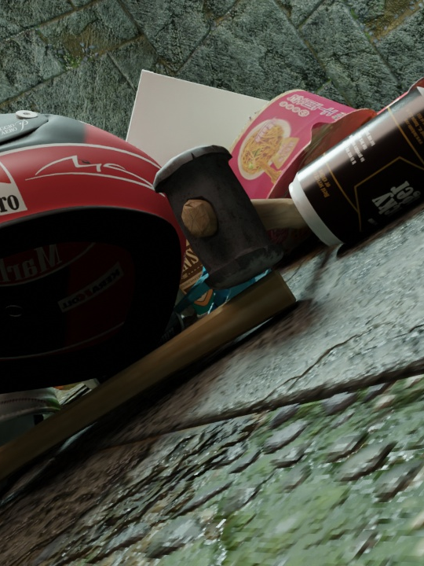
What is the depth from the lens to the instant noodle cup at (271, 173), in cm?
74.4
